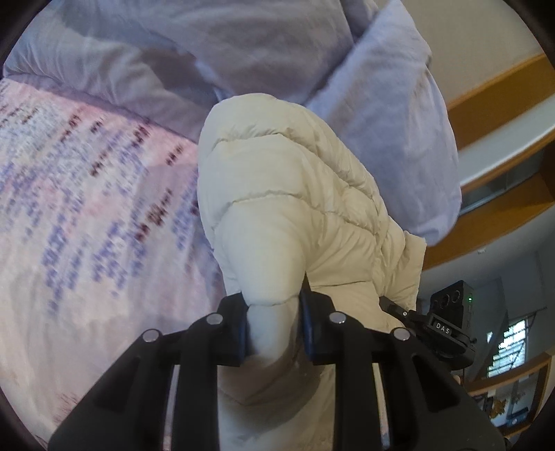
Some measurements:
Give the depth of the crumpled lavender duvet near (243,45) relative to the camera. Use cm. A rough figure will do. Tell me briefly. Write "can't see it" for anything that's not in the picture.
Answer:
I'd estimate 16 centimetres.
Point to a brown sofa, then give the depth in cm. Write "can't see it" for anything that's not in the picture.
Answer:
can't see it
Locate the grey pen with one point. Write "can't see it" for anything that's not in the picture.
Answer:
can't see it
